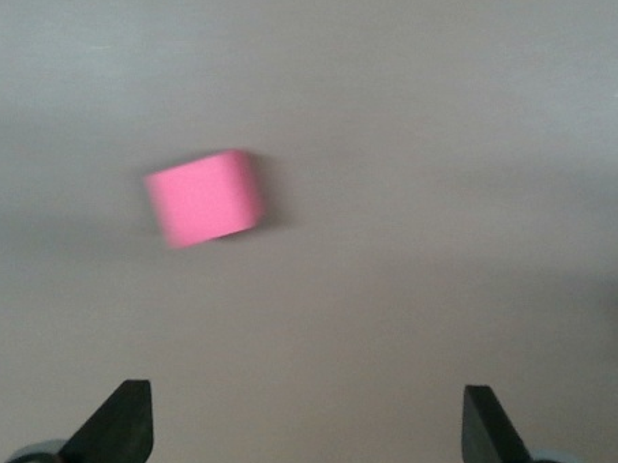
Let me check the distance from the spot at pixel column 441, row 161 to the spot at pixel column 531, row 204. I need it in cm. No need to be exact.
9
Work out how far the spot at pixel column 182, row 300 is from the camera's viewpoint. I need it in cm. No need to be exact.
48
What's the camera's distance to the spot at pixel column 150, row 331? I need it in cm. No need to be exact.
49
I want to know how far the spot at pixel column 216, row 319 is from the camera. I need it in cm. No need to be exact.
49
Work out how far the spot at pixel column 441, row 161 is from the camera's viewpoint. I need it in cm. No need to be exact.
44
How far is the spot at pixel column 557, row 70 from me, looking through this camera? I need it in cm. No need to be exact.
42
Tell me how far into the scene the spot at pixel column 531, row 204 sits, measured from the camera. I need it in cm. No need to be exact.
44
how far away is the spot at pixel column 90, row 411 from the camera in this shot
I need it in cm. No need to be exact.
51
